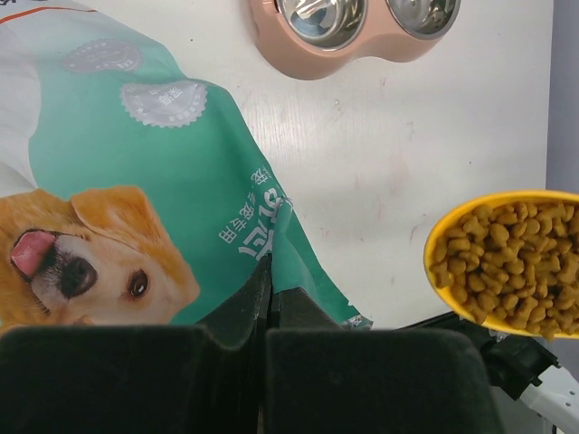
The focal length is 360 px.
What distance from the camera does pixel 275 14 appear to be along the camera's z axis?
385 millimetres

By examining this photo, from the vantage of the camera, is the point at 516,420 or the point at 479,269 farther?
the point at 516,420

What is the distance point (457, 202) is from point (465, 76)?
20.6 cm

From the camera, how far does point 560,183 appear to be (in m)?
0.700

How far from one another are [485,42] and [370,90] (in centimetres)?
25.1

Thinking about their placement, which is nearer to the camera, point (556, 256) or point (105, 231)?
point (556, 256)

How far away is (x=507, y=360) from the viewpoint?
1.674 ft

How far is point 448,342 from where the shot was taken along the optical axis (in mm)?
33

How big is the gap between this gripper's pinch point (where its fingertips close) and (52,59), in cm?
29.5

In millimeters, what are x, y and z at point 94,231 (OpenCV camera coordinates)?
(-165, 9, 294)

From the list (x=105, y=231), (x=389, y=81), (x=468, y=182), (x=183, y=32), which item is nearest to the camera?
(x=105, y=231)

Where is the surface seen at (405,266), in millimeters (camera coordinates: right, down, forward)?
(184, 73, 572)

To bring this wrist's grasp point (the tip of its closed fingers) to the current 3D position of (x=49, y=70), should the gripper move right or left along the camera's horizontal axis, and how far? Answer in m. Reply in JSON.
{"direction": "left", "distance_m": 0.199}

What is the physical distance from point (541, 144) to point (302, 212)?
0.524 meters

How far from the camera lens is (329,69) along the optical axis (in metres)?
0.446

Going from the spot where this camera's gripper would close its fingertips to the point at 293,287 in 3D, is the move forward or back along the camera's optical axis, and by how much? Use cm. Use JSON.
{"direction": "back", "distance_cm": 4.1}

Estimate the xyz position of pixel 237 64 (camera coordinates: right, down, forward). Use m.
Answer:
(-0.065, -0.188, 0.423)

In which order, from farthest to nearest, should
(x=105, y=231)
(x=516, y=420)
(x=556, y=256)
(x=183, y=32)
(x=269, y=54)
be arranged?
(x=516, y=420), (x=269, y=54), (x=183, y=32), (x=105, y=231), (x=556, y=256)

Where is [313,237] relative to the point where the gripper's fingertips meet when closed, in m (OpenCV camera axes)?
(0.037, 0.003, 0.347)

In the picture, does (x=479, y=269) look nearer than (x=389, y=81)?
Yes

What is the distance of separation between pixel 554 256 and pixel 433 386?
0.412 ft

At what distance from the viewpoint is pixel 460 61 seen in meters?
0.567

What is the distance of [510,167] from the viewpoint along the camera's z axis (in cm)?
64.8

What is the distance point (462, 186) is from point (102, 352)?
0.653 metres

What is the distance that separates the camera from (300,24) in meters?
0.423

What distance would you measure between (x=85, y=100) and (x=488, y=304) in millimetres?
325

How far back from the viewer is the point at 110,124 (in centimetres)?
29.6
